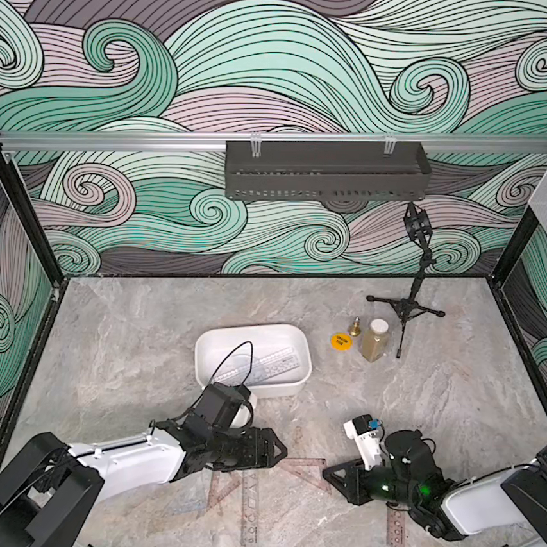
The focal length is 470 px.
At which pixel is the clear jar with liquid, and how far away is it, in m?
(374, 342), 1.007 m
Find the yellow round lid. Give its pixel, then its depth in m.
(339, 341), 1.099 m
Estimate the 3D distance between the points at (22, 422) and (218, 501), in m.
0.444
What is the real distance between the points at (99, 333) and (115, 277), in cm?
21.2
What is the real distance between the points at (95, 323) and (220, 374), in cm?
36.2
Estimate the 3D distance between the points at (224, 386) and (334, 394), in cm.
34.4
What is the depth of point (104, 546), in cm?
81.1
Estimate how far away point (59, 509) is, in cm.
44.5
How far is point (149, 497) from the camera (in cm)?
86.7
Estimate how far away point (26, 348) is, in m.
1.138
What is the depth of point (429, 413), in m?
0.982
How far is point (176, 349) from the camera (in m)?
1.087
